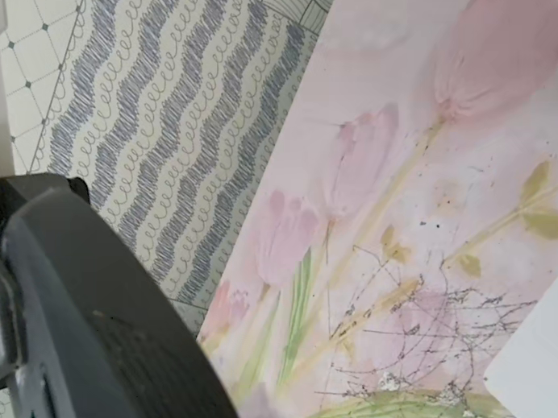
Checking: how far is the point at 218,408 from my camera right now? 0.079 meters
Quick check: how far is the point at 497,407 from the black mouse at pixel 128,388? 0.329 meters
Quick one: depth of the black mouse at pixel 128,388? 0.074 meters
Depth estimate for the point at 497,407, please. 0.355 meters
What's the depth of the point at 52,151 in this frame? 0.593 meters
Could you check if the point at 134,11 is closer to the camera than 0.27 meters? No
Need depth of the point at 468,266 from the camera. 0.407 meters
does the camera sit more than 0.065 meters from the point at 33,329 Yes
